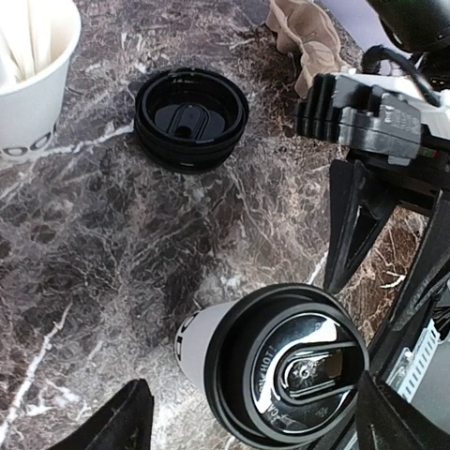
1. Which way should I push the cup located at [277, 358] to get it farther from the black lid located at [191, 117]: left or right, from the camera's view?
Right
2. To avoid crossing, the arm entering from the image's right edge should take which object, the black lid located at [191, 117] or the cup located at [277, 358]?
The cup
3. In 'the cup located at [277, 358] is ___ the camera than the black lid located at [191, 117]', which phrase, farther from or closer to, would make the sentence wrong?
Farther from
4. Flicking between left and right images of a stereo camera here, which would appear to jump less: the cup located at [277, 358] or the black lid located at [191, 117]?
The black lid
